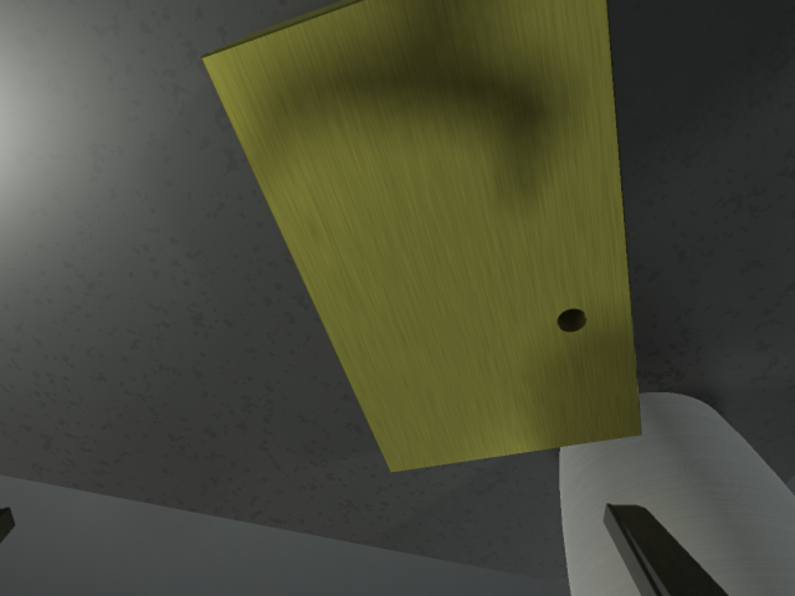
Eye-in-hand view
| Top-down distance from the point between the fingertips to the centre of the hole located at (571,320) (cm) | 6.4 cm |
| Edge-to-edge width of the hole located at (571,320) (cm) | 0.9 cm |
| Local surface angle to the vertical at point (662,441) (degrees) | 8° |
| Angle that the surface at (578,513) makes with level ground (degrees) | 84° |
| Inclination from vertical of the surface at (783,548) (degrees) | 2° |
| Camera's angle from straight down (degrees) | 33° |
